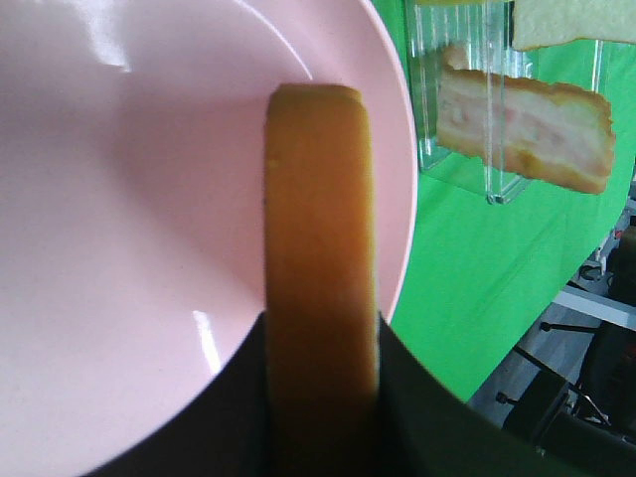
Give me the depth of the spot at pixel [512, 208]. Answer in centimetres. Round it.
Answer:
38 cm
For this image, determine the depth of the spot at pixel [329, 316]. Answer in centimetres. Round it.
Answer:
8 cm
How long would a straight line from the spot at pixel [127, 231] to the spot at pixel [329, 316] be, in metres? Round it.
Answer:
0.10 m
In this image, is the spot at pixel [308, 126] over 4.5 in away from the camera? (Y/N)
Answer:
N
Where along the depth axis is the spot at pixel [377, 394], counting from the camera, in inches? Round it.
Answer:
3 in
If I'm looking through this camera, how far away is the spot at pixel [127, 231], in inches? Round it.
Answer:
6 in
